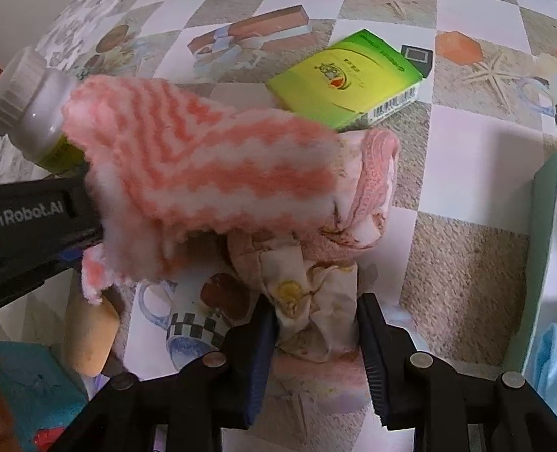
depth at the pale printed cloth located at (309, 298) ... 0.107 m
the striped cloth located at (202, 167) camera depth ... 0.104 m
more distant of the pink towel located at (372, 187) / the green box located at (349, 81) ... the green box
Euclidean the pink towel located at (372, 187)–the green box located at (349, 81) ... 0.064 m
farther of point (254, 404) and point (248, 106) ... point (248, 106)
